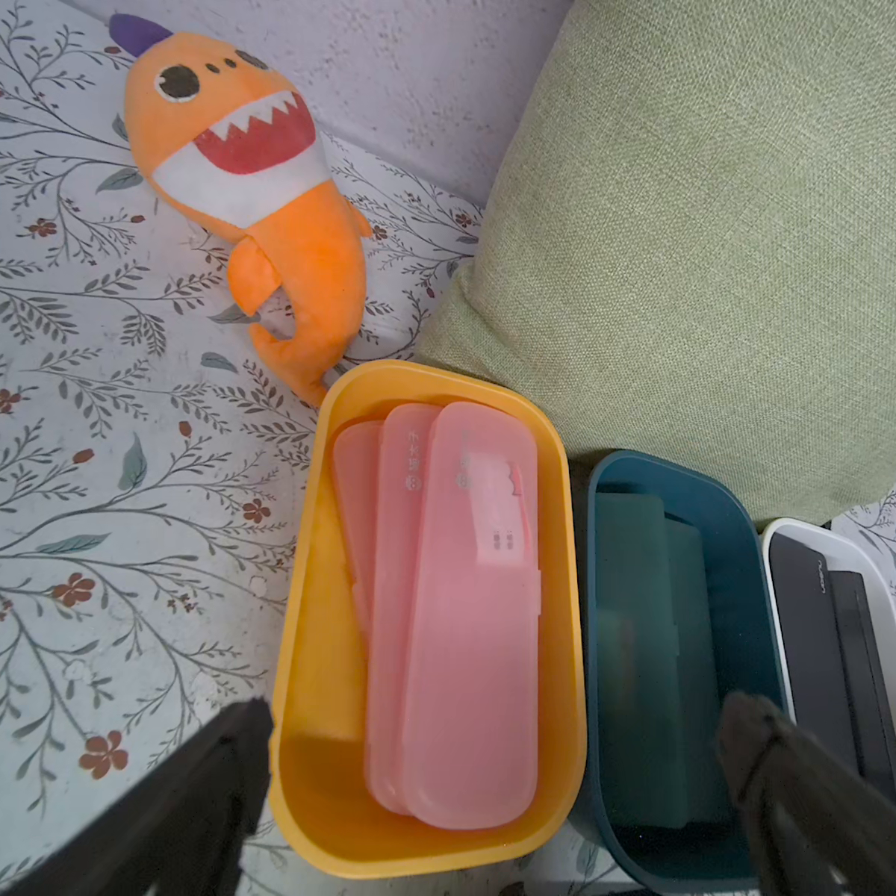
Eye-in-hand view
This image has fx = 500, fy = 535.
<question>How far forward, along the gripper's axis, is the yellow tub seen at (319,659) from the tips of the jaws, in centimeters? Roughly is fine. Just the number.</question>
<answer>14</answer>
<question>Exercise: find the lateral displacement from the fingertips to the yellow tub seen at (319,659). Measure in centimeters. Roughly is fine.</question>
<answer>left by 11</answer>
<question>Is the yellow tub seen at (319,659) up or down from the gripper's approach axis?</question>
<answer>down</answer>
